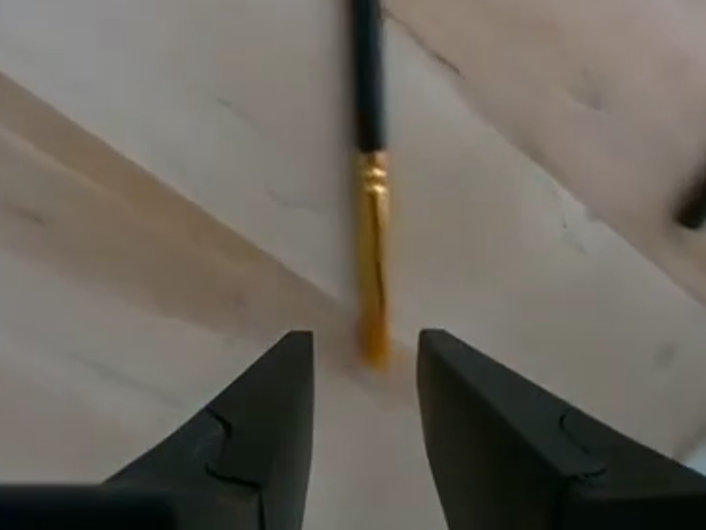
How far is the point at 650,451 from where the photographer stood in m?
0.07

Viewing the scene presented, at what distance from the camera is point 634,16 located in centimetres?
11.0

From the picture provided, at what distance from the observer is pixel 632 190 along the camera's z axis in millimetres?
121

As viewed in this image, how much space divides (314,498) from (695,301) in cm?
9.1

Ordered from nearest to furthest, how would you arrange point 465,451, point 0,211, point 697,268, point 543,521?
point 543,521
point 465,451
point 0,211
point 697,268

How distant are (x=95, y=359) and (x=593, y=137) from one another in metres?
0.10

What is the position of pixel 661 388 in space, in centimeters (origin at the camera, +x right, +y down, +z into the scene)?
(6.6, 2.7, 13.8)

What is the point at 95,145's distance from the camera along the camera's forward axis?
0.339 feet

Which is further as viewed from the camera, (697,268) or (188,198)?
(697,268)

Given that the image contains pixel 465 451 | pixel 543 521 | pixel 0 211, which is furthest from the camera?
pixel 0 211

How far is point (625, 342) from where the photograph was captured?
133mm

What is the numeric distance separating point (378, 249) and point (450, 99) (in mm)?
30

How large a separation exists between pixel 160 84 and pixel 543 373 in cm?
9.5

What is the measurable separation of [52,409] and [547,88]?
0.370ft

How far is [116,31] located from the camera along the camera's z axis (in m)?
0.10

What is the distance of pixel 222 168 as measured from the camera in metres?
0.11

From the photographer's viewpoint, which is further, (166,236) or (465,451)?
(166,236)

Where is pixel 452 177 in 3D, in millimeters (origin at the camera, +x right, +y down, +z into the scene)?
(18, -16, 115)

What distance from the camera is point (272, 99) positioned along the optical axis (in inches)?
4.15

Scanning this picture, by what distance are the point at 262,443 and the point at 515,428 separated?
0.093 feet

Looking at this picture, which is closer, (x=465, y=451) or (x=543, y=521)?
(x=543, y=521)

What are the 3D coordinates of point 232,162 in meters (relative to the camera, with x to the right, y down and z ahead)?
(-0.022, -0.018, 0.108)

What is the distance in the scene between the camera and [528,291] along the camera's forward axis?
0.12 m
